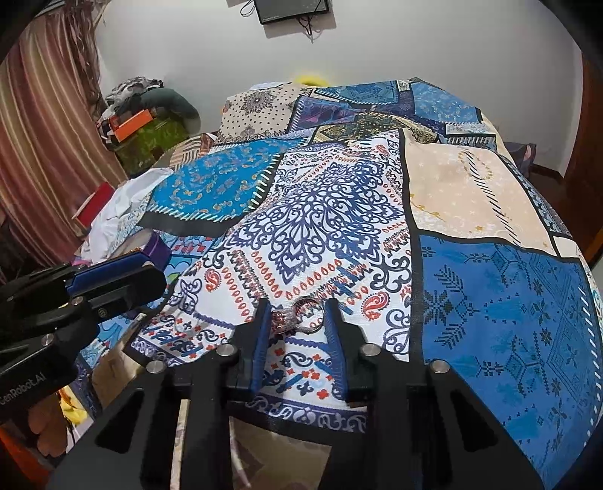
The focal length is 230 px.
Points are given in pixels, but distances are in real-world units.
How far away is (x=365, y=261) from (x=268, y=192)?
0.177m

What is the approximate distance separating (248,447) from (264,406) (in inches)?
0.86

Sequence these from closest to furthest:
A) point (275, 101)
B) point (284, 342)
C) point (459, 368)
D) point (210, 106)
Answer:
point (459, 368)
point (284, 342)
point (275, 101)
point (210, 106)

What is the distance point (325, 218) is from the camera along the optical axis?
0.539ft

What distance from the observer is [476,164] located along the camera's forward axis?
21.6 cm

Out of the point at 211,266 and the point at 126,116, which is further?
the point at 126,116

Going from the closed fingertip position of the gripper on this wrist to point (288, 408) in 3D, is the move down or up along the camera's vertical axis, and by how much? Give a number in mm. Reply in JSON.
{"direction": "down", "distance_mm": 32}

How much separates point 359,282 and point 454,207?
12.5cm

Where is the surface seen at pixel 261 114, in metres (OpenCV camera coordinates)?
(-0.086, -0.361, 0.547)

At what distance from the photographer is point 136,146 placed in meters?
1.227

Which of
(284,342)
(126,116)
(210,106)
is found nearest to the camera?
(284,342)

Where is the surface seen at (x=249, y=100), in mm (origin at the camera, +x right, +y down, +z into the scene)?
(-128, -430, 565)

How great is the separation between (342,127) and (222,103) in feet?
4.651

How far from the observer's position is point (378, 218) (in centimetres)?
16.5

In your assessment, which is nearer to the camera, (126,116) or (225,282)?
(225,282)

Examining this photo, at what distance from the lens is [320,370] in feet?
0.325

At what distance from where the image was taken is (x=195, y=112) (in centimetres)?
143.6

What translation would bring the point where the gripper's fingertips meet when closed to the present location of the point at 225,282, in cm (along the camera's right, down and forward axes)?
(-4.8, -1.4, 2.6)

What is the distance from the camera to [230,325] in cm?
13.3

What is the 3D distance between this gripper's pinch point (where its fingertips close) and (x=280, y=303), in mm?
12

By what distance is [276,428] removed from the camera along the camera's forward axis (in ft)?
0.248

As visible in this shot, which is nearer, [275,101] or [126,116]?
[275,101]

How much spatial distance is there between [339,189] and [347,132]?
269 millimetres

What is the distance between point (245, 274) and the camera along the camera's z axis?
6.10 inches

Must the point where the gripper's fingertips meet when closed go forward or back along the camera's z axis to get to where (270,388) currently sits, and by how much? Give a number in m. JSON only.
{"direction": "back", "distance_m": 0.034}

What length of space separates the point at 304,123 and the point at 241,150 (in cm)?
25.7

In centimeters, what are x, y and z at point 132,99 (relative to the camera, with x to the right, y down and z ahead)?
(-109.1, -101.8, 104.2)
